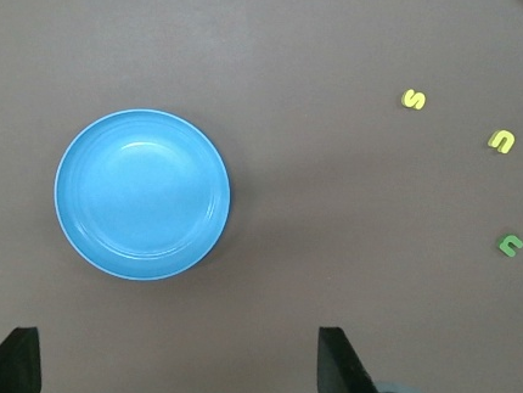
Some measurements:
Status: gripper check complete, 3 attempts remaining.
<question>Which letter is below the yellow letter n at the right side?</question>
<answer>A green letter n.</answer>
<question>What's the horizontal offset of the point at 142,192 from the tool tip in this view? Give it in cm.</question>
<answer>6.9 centimeters left</answer>
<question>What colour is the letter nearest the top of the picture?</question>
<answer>The letter nearest the top is yellow.</answer>
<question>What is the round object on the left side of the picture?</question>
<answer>It is a plate.</answer>
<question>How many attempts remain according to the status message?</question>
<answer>The status message says 3 attempts remain.</answer>
